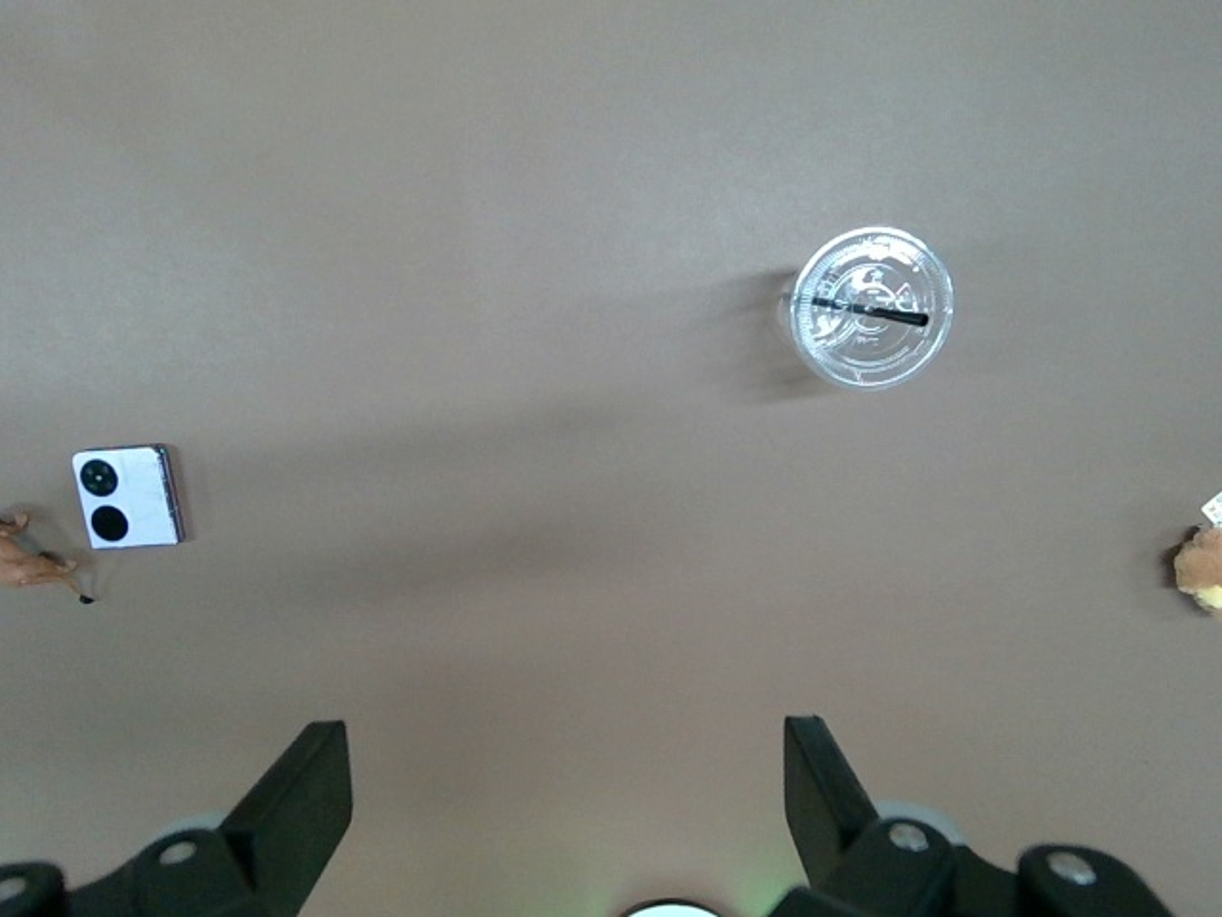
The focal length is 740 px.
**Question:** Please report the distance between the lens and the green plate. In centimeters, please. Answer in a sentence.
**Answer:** I can't see the green plate here.

**Question:** Point to the phone.
**Answer:** <128, 499>

